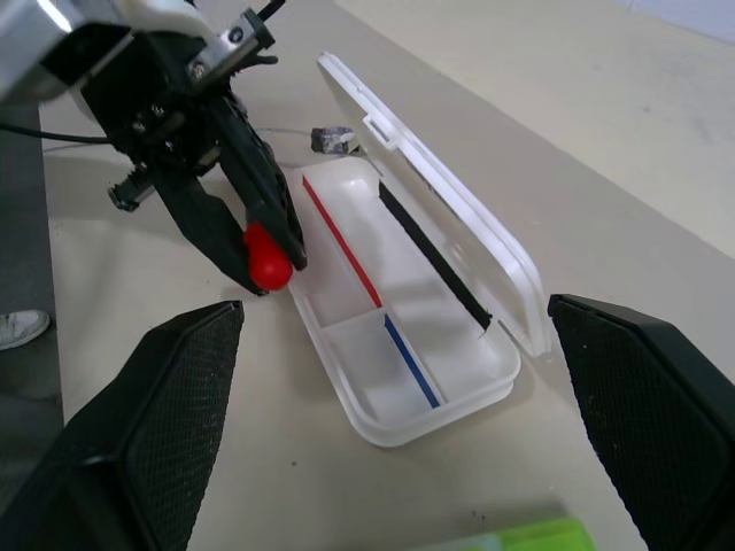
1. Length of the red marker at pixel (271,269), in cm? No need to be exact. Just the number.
3
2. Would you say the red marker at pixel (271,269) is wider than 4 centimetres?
No.
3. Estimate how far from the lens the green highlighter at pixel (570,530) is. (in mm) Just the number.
161
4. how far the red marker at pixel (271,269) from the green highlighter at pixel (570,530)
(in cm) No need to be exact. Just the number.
15
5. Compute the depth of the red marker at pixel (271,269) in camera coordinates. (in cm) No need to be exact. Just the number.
19
